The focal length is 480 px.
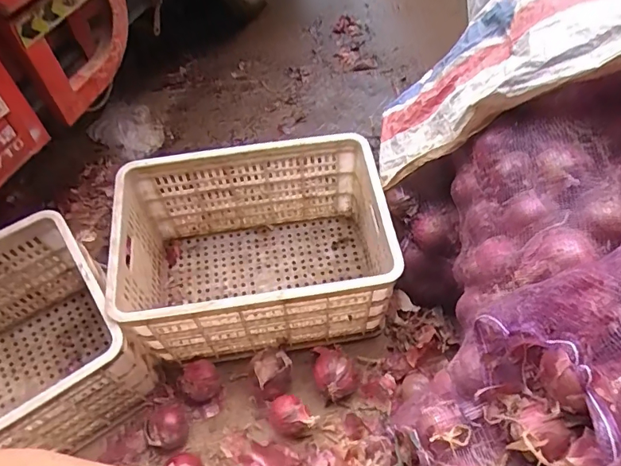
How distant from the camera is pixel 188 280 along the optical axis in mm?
1132

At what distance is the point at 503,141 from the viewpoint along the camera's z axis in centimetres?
78.0

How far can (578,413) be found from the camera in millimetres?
584

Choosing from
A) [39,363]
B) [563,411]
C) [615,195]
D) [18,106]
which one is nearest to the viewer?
[563,411]

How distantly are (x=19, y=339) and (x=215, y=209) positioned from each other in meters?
0.52

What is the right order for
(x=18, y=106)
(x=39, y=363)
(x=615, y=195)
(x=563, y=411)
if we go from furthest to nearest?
(x=39, y=363) > (x=18, y=106) > (x=615, y=195) > (x=563, y=411)

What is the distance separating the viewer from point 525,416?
62.4cm

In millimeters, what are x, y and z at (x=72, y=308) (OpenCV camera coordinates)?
(-544, 174, 1088)

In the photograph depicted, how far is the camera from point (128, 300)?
0.90 metres

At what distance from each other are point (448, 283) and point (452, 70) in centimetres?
43.5

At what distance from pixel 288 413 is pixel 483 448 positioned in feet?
1.26

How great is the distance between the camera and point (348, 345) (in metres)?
1.06

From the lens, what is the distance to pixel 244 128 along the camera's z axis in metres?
1.44

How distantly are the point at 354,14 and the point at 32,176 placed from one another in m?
1.17

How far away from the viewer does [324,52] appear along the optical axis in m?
1.65

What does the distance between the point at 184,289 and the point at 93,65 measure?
55.5cm

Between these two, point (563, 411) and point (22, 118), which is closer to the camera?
point (563, 411)

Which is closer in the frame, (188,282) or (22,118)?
(22,118)

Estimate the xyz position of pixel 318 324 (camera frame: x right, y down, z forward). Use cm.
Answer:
(1.6, 18.8, 97.5)

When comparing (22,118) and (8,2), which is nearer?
(8,2)

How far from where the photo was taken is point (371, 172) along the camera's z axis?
0.91 metres

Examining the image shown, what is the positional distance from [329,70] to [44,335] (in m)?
1.12

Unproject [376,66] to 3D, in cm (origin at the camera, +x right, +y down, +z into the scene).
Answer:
(22.0, -55.6, 158.5)
